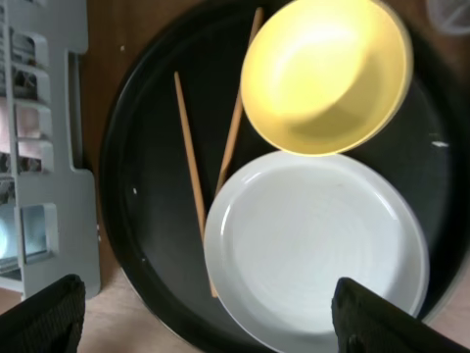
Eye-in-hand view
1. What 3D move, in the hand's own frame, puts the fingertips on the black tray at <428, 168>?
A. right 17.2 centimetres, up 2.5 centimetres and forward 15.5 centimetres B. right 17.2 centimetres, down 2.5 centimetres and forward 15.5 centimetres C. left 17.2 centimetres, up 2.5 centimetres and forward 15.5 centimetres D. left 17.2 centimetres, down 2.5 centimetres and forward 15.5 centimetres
B
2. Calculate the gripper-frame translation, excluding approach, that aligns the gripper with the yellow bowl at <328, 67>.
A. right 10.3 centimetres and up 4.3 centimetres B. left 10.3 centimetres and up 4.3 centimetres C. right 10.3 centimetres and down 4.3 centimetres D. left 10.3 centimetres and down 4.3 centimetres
A
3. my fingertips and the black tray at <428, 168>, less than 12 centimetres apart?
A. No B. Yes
A
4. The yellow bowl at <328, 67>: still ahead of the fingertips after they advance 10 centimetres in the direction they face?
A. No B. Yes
B
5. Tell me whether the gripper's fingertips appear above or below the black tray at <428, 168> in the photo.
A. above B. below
B
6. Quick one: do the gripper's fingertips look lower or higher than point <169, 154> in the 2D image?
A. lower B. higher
A
